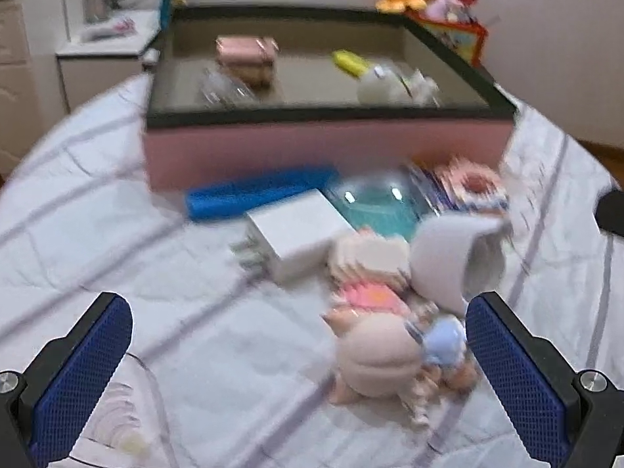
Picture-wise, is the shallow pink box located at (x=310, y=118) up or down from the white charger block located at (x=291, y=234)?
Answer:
up
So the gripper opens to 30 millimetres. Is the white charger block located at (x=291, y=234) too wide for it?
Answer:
yes
